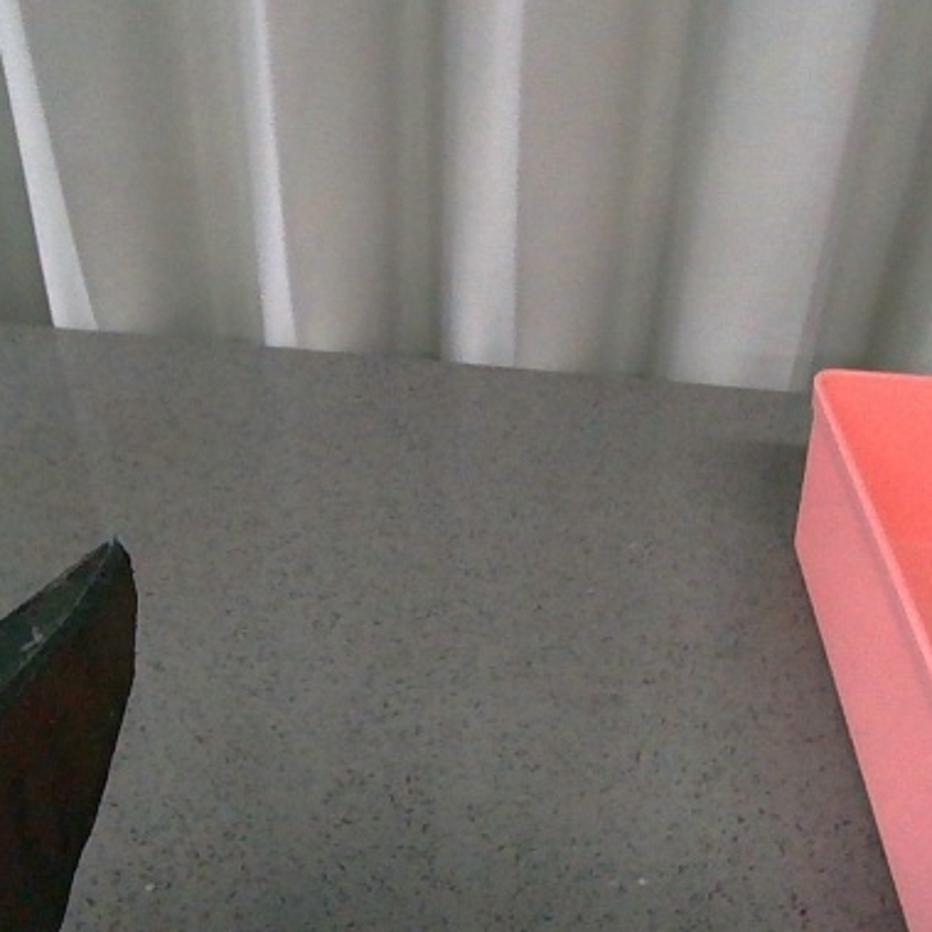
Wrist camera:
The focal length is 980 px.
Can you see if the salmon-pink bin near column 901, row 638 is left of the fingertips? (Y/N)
N
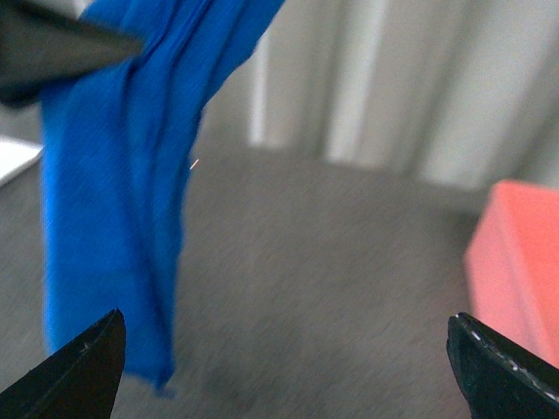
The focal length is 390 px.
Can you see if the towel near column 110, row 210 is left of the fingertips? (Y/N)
Y
